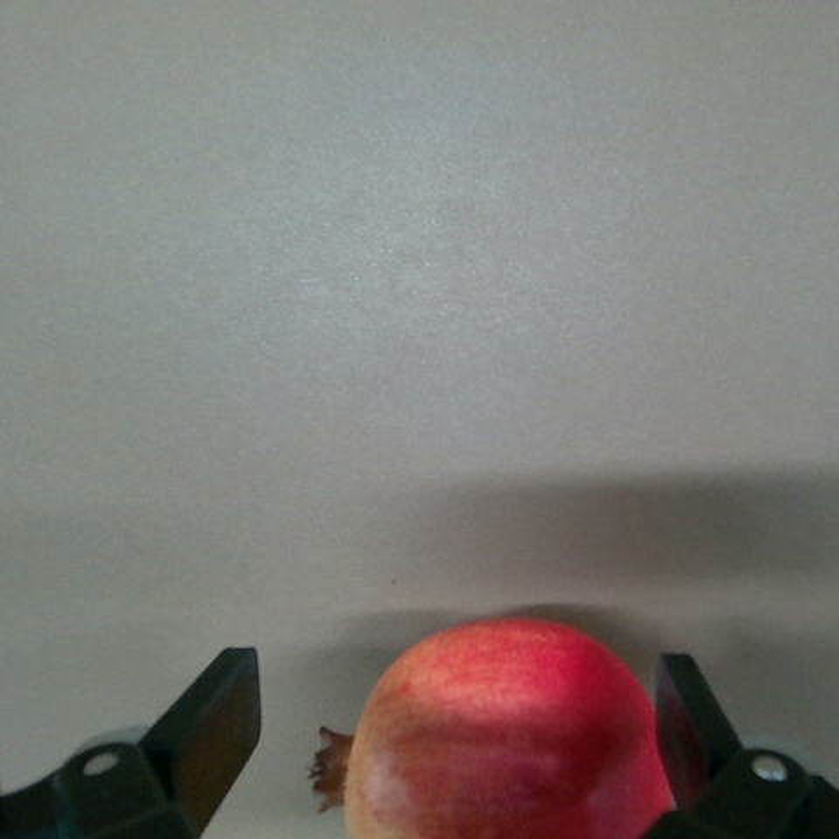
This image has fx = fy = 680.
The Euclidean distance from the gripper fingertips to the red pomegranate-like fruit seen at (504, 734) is 1.8 centimeters.
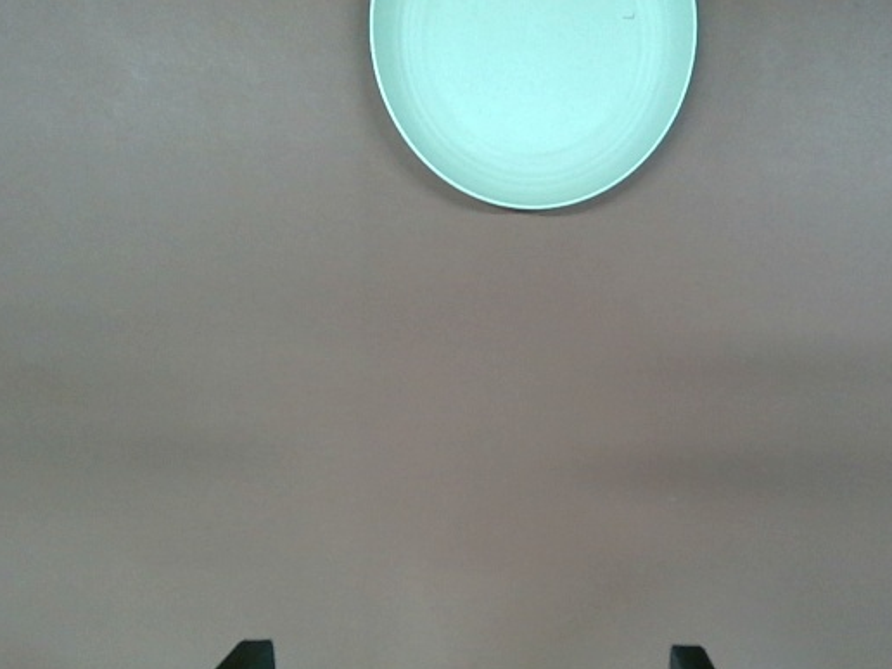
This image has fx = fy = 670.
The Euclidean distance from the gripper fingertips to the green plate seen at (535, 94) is 43.9 centimeters.
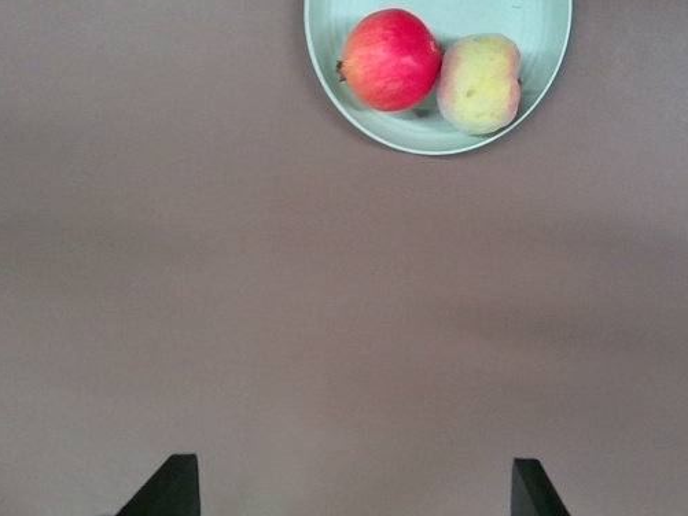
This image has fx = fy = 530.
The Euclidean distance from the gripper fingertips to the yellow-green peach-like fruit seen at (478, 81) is 34.4 centimeters.
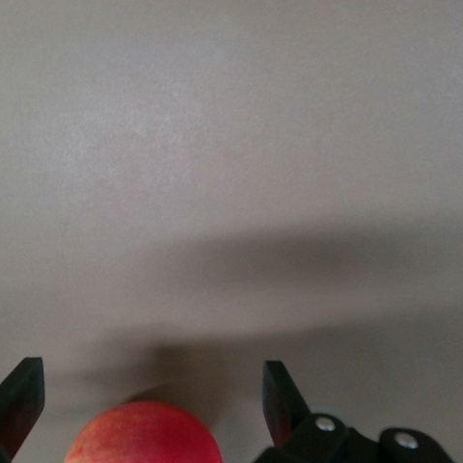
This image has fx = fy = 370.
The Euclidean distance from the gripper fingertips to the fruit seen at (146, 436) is 3.2 centimeters.
